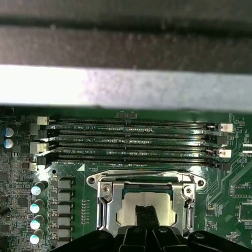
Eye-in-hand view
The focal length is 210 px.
Prompt: the depth at the cpu located at [144, 201]? (in meters) Answer in a sentence.
Response: The image puts the cpu located at [144, 201] at a depth of 0.17 m.

Prompt: How far from the camera would you say the surface at [32, 196] is? (in meters) Answer in a sentence.
Response: In this image, the depth of the surface at [32, 196] is roughly 0.18 m.

Prompt: The surface at [142, 27] and the surface at [23, 154]: how much farther off is the second one? (in meters) Answer in a sentence.
Response: Compared with the surface at [142, 27], the surface at [23, 154] is farther from the lens by 0.15 m.

Prompt: depth from camera for the surface at [189, 174]
(in meters) Answer in a sentence.
Response: The camera sees the surface at [189, 174] at a depth of 0.18 m.

